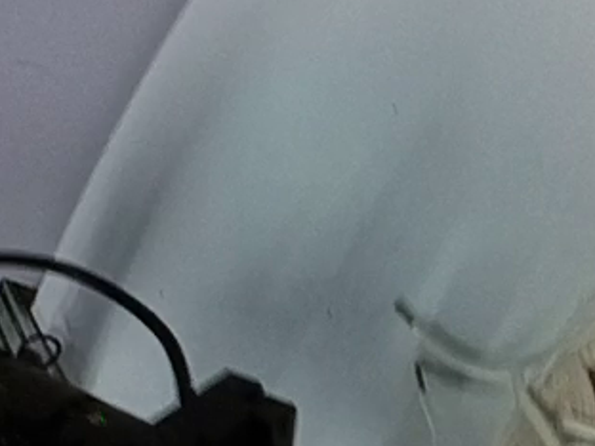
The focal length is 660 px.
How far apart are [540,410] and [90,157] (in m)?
0.568

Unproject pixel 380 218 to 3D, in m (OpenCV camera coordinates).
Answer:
(0.048, -0.003, 0.378)

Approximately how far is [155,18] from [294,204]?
1.126 ft

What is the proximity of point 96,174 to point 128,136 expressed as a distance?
2.29 inches

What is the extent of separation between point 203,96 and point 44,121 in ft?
0.632

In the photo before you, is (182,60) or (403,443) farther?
(182,60)

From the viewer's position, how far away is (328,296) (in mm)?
387

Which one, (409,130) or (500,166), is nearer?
(500,166)

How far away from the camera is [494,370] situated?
0.978 ft

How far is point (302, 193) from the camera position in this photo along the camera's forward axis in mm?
431

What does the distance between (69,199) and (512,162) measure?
501mm

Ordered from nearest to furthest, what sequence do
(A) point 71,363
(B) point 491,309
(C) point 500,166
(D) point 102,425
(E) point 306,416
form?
(D) point 102,425, (B) point 491,309, (C) point 500,166, (E) point 306,416, (A) point 71,363

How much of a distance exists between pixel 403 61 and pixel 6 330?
20.12 inches

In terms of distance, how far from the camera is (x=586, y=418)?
0.697 feet

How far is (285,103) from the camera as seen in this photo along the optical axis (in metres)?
0.476

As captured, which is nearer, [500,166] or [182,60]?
[500,166]

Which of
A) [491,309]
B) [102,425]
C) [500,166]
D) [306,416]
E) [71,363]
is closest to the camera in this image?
[102,425]

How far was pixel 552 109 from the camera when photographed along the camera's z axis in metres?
0.322

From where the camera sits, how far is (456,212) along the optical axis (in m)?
0.343

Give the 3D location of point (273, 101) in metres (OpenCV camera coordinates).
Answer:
(-0.019, -0.090, 0.486)

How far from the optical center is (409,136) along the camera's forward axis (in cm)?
38.4

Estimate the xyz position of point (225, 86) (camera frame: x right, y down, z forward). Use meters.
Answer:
(-0.061, -0.113, 0.539)

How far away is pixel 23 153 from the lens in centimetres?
63.5
